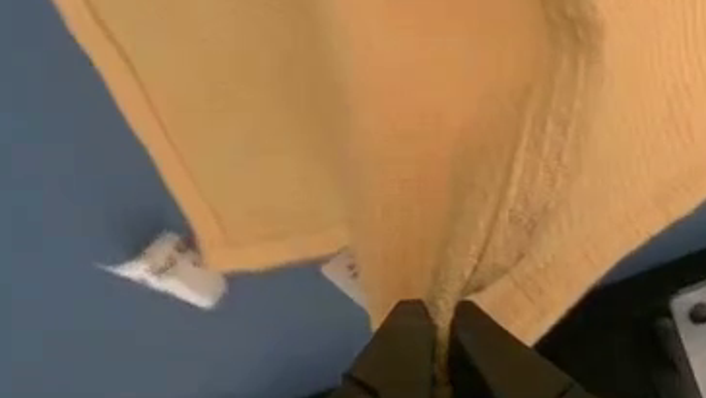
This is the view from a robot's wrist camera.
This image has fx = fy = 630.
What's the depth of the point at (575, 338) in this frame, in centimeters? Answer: Somewhere near 22.9 cm.
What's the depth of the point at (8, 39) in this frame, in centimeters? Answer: Somewhere near 23.3 cm.
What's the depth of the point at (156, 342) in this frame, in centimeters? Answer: Somewhere near 28.2 cm.
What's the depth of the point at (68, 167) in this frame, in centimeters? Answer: Somewhere near 25.2 cm.
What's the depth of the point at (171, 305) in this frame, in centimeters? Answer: Somewhere near 27.2 cm.
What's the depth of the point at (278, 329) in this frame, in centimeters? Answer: Somewhere near 27.2 cm.
